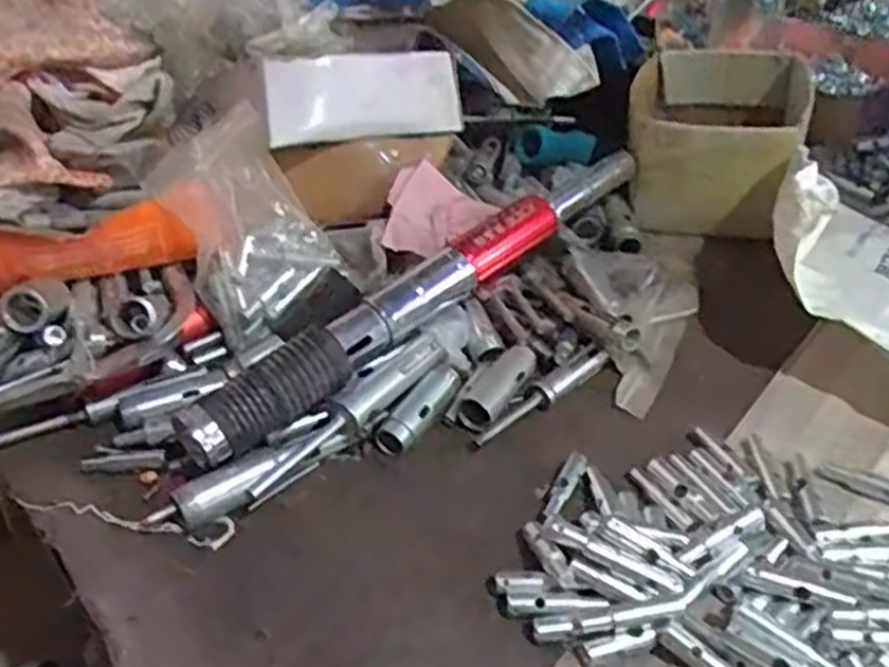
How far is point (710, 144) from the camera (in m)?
0.667
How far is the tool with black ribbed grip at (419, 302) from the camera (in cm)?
56.9
